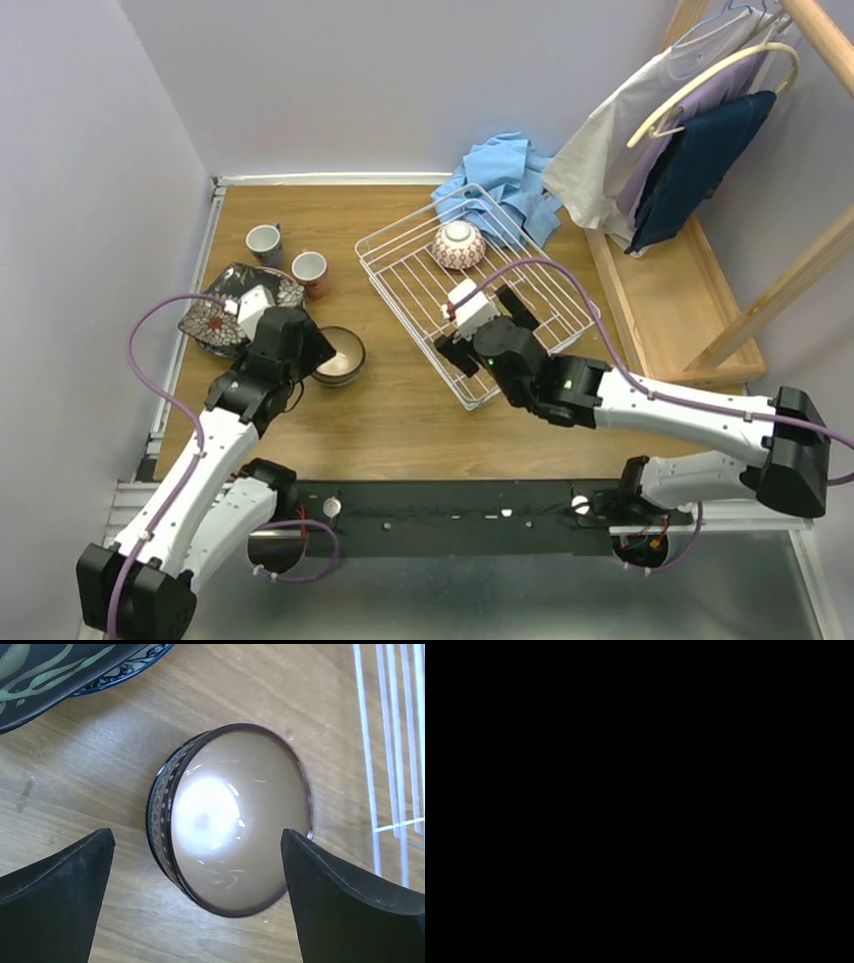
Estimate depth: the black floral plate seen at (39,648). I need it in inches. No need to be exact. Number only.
7

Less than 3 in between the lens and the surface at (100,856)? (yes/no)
No

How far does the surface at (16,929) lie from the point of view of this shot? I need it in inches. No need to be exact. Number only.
3

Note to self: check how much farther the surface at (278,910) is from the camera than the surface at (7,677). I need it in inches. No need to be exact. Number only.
6

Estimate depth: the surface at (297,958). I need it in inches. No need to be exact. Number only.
12

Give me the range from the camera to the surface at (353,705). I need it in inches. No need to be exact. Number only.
12

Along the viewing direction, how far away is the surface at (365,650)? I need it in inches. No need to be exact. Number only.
12

